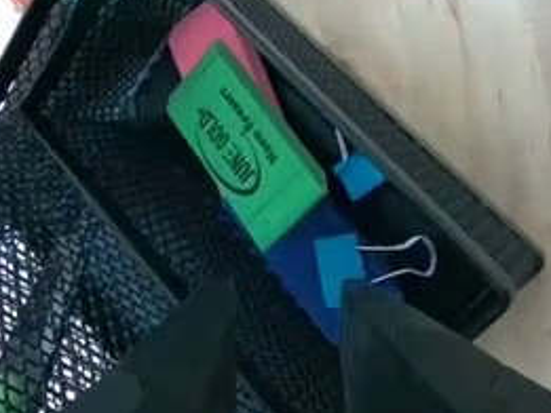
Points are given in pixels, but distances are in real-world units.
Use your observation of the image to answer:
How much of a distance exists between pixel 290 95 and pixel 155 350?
9.2 cm

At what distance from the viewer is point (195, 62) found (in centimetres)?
16.3

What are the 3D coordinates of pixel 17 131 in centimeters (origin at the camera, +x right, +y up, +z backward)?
(-6.0, 1.7, -15.5)

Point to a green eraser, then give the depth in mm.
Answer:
(241,148), 145 mm

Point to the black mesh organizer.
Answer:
[72, 76]

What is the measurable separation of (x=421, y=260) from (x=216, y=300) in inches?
2.64

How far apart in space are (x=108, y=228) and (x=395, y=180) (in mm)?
63

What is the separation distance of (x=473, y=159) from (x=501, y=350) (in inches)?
1.67

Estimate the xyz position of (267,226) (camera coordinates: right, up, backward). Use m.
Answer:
(-0.002, -0.004, -0.143)

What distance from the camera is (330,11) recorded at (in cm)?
16.2

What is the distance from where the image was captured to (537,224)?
14.7 centimetres

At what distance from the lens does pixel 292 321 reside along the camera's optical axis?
0.496ft

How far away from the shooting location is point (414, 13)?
0.153 m

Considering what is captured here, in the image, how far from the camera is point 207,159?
149 mm

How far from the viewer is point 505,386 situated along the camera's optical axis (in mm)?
72

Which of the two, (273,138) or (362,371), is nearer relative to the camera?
(362,371)

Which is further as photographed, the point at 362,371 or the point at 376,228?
the point at 376,228

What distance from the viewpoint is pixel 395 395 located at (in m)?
0.082
